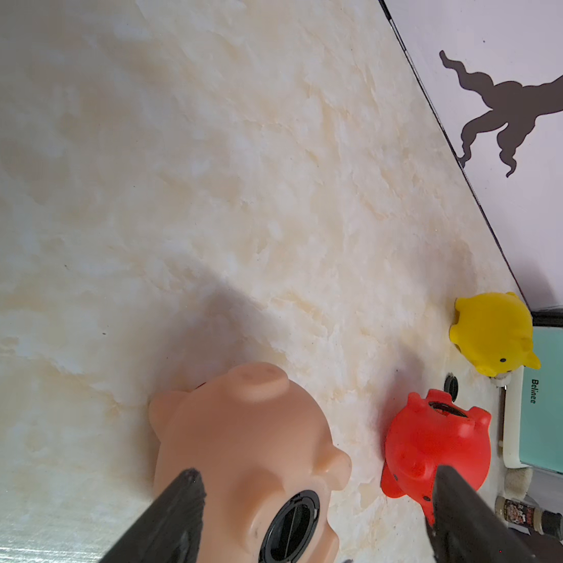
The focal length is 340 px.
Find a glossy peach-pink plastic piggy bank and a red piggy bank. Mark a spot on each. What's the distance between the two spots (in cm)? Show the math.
Glossy peach-pink plastic piggy bank: at (244, 429), depth ≈ 17.1 cm
Red piggy bank: at (438, 433), depth ≈ 36.0 cm
Offset across the image ≈ 18.1 cm
Depth offset = 36.0 - 17.1 = 18.9 cm
Total distance = sqrt(offset across the image^2 + depth offset^2) = sqrt(18.1^2 + 18.9^2) = 26.2 cm
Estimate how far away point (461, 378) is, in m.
0.568
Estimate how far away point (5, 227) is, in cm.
17.4
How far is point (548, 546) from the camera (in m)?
0.741
